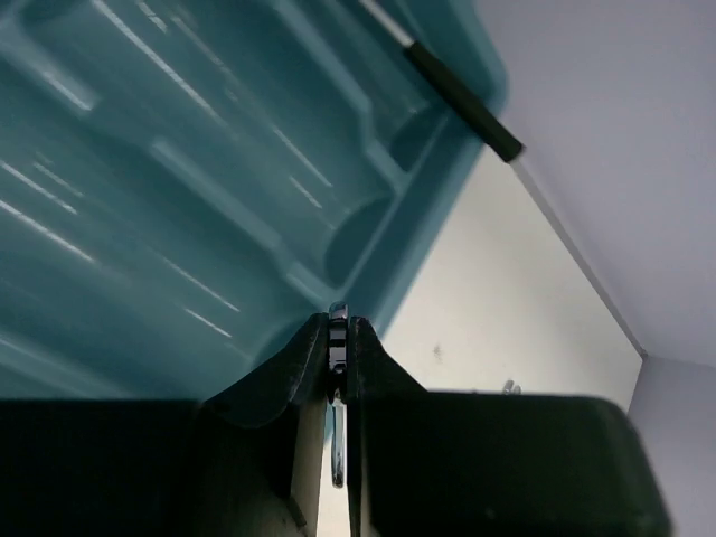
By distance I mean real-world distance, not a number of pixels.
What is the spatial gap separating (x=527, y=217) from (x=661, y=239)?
191mm

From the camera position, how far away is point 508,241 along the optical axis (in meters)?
0.568

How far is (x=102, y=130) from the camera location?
224mm

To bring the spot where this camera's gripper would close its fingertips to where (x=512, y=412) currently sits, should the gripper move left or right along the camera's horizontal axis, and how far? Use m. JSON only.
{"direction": "right", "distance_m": 0.018}

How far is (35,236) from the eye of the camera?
0.822 ft

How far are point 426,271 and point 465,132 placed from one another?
0.521 feet

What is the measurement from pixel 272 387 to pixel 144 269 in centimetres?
23.9

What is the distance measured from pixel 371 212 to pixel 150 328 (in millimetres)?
194

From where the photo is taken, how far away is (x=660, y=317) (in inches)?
30.73

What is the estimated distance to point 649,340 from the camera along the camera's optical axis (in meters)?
0.883

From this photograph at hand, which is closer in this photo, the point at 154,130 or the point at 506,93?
the point at 154,130

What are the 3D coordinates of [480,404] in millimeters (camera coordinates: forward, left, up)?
(34, -10, -10)

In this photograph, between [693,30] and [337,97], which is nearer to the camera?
[337,97]

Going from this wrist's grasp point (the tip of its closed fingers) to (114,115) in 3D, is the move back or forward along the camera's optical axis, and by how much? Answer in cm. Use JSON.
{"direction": "forward", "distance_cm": 7.6}

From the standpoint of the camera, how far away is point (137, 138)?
0.225 metres

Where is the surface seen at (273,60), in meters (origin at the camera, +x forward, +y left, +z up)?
(0.297, 0.055, 0.146)

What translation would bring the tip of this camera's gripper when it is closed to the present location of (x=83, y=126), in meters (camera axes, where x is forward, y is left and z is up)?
(0.077, 0.136, 0.095)

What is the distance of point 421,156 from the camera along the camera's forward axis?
1.248ft

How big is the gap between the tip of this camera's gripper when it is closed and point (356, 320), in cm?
2.3

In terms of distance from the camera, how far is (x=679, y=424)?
2.791 ft

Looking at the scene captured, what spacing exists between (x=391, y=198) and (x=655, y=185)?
1.193 feet

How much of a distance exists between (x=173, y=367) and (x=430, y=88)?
322 mm

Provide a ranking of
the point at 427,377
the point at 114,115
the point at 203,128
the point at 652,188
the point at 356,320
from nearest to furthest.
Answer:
the point at 356,320
the point at 114,115
the point at 203,128
the point at 427,377
the point at 652,188

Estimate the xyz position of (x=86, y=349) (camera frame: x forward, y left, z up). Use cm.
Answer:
(27.1, 16.7, -4.6)

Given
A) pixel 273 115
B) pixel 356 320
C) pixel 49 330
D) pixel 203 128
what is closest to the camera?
pixel 356 320

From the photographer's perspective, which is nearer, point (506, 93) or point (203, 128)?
point (203, 128)

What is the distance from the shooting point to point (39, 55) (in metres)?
0.210
